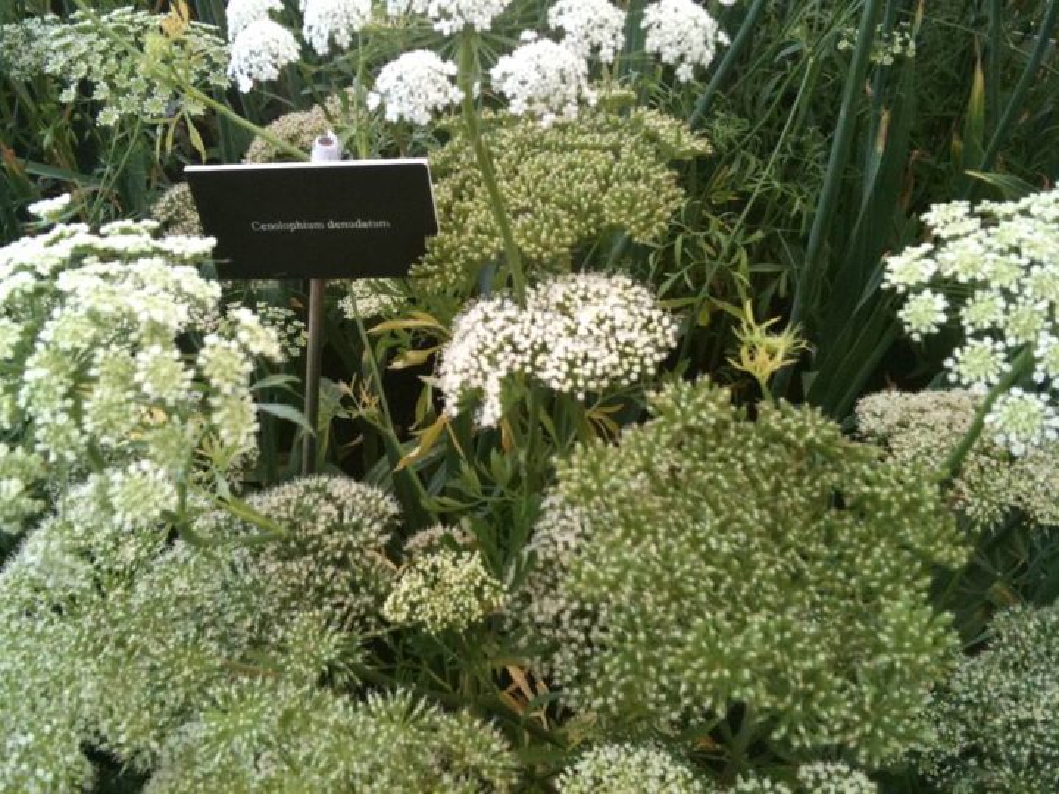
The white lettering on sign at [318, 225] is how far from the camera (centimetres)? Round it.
The camera is 64 centimetres from the white lettering on sign at [318, 225].
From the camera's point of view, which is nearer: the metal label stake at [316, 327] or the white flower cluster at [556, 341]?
The white flower cluster, I think.
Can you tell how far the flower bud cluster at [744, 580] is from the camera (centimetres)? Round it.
The depth is 53 centimetres.
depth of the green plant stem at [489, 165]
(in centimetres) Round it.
57 centimetres from the camera.
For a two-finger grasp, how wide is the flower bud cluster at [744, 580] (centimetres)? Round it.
14 centimetres
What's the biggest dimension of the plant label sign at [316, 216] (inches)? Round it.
Approximately 4 inches.
